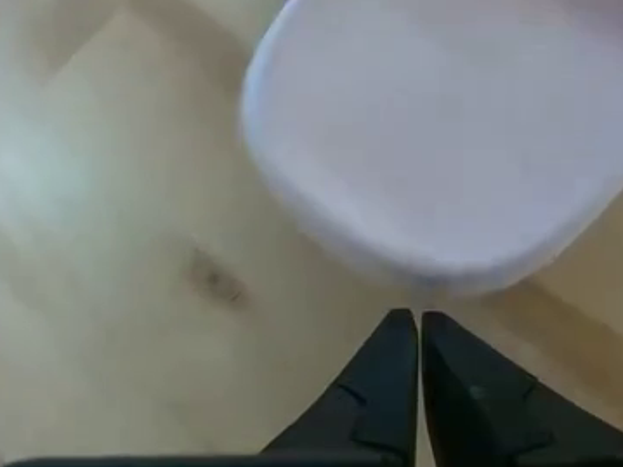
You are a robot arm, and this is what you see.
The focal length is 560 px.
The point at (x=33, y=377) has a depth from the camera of 5 inches.
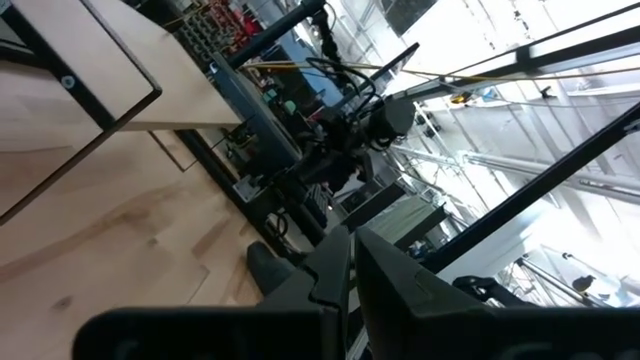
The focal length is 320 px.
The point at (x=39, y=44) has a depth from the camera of 8 inches.
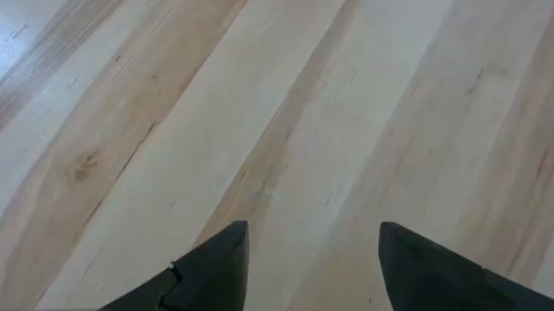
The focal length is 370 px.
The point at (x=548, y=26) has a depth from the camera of 7 inches.
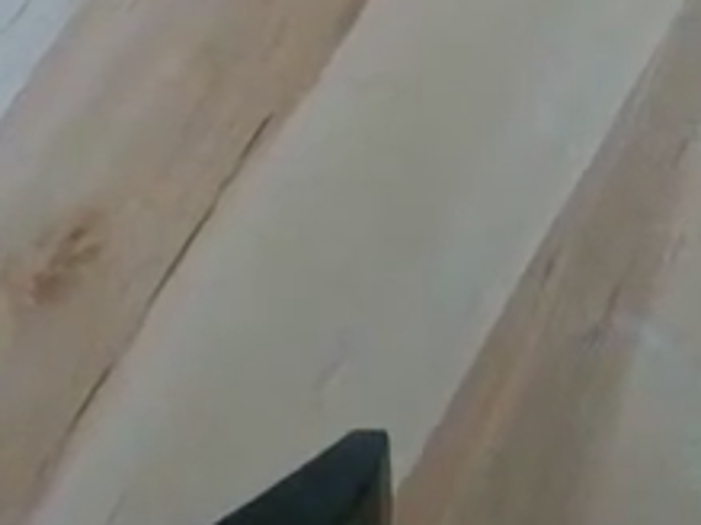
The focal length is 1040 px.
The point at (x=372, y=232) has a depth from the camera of 6 inches.
